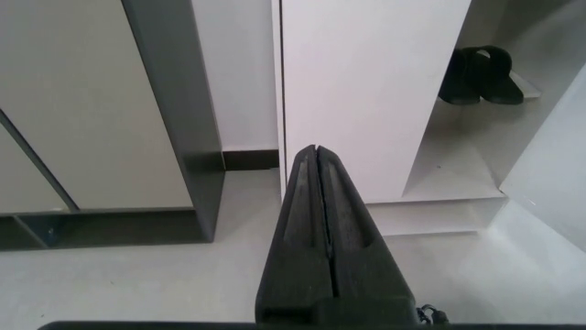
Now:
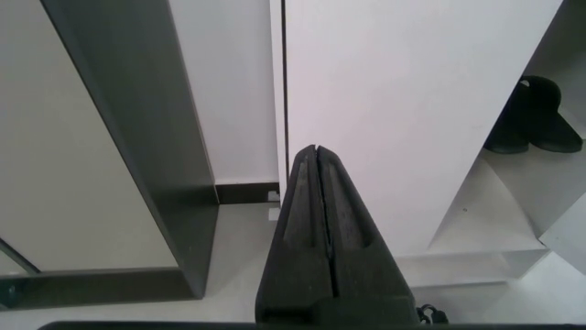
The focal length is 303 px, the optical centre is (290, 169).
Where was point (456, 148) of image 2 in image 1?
[416, 95]
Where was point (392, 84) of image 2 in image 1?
[360, 38]
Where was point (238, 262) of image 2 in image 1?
[242, 216]
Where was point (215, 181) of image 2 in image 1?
[222, 148]
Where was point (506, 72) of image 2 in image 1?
[447, 29]
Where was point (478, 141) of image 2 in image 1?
[433, 89]
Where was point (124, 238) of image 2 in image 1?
[150, 176]
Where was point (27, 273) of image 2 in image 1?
[68, 210]
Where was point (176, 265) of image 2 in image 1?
[191, 205]
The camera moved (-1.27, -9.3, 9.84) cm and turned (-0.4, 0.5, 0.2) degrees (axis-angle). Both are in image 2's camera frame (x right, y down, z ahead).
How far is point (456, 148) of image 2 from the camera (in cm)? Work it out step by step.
Match in image 1: (416, 95)
Lens distortion: small
Without the rotation = (416, 95) rotated by (0.4, -0.5, -0.2) degrees = (413, 93)
Shift in y = 93 − 148 = -55 px
Pixels from centre = 93 − 169 = -76 px
Depth = (focal length × move down − pixels from centre × move ahead) / shift = (303 × (-9.3) − (-76) × 9.84) / (-55) = (-2817.9 − (-747.84)) / (-55) = -2070.06 / (-55) = 37.6 cm
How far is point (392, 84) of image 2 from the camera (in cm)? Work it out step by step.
Match in image 1: (360, 38)
Lens distortion: small
Without the rotation = (360, 38) rotated by (0.4, -0.5, -0.2) degrees = (357, 36)
Shift in y = 36 − 84 = -48 px
Pixels from centre = 36 − 169 = -133 px
Depth = (focal length × move down − pixels from centre × move ahead) / shift = (303 × (-9.3) − (-133) × 9.84) / (-48) = (-2817.9 − (-1308.72)) / (-48) = -1509.18 / (-48) = 31.4 cm
